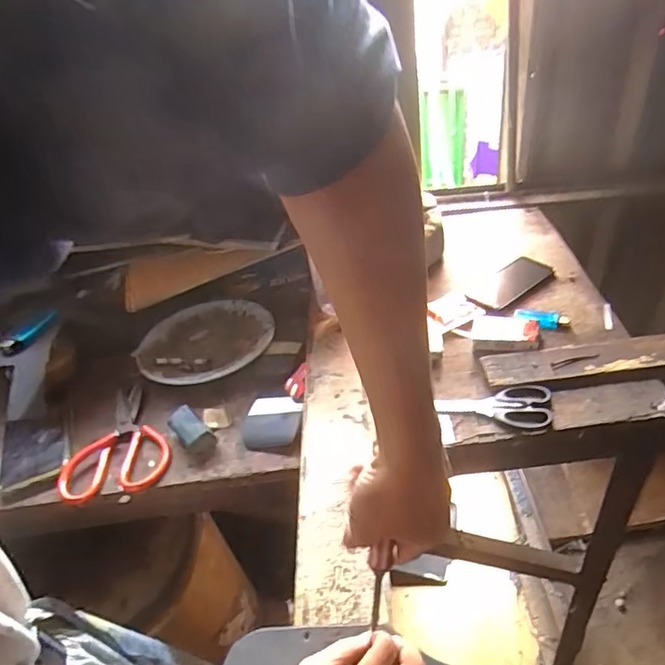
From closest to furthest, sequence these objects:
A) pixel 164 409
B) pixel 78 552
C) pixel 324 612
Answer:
pixel 324 612 < pixel 164 409 < pixel 78 552

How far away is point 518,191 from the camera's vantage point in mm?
1102

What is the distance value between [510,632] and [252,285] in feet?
3.16

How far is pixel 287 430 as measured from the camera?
67.3 centimetres

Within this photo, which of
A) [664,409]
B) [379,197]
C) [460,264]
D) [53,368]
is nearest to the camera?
[379,197]

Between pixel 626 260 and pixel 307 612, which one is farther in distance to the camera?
pixel 626 260

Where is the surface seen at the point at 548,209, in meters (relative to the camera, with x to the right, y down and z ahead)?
(0.485, -0.271, 1.168)

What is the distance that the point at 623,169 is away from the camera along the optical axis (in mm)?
1142

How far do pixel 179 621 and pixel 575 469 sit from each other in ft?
3.32

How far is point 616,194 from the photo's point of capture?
1.12m

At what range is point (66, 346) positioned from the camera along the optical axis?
0.84 meters

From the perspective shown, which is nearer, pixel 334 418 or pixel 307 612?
pixel 307 612

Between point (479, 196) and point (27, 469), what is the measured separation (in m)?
0.90

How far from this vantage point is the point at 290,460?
65.0 centimetres

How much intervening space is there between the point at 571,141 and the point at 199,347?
34.41 inches

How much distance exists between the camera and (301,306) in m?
0.93

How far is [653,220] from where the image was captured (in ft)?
3.77

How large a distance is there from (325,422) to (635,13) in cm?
96.0

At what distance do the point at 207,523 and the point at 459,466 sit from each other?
0.60 m

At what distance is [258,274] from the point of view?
96.8cm

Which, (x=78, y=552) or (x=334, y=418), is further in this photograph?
(x=78, y=552)

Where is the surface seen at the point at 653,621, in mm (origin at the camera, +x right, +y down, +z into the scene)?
(737, 666, 1083)

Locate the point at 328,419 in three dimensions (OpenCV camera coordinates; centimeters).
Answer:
(-0.1, 10.8, 65.1)
